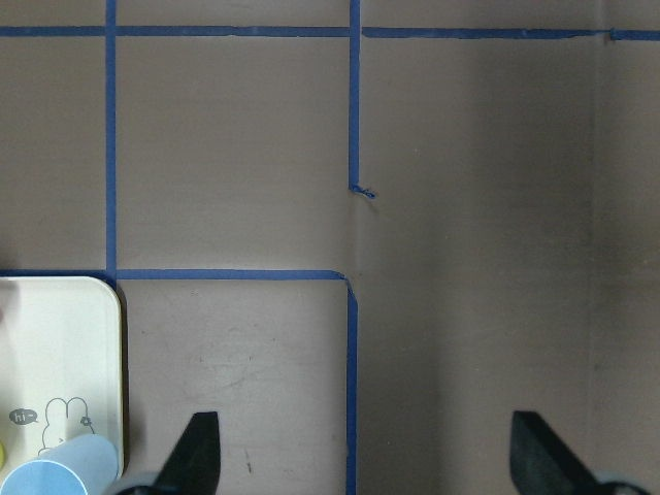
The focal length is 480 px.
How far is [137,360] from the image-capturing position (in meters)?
0.48

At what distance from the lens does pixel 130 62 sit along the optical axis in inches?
18.56

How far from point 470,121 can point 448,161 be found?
46 mm

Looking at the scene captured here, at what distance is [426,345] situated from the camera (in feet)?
1.57

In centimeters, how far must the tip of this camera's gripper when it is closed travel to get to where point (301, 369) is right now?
32.7

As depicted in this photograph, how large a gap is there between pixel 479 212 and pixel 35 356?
0.46 m

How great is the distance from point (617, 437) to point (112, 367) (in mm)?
510

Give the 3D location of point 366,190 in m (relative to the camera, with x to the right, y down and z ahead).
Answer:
(0.034, -0.059, 0.474)

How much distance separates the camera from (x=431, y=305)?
0.48m

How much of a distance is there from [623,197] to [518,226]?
10.9 centimetres

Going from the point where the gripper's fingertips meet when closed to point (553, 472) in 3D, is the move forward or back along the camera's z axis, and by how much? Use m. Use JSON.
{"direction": "back", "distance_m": 0.042}

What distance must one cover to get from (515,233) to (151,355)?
38.2 centimetres

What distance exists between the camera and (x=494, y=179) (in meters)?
0.47

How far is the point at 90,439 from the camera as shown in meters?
0.46

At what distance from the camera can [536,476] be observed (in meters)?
0.13

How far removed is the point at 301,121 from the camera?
47.3 cm

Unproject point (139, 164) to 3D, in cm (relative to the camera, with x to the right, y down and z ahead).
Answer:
(-19.1, -8.4, 47.4)

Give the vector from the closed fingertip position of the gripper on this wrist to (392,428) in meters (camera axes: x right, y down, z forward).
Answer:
(0.047, 0.122, 0.319)

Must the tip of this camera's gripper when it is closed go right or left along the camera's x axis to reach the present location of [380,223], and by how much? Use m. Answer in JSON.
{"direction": "right", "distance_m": 0.035}

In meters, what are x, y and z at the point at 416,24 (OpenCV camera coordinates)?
(0.082, -0.222, 0.471)

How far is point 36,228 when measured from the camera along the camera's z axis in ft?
1.56

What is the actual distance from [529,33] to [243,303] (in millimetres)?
390
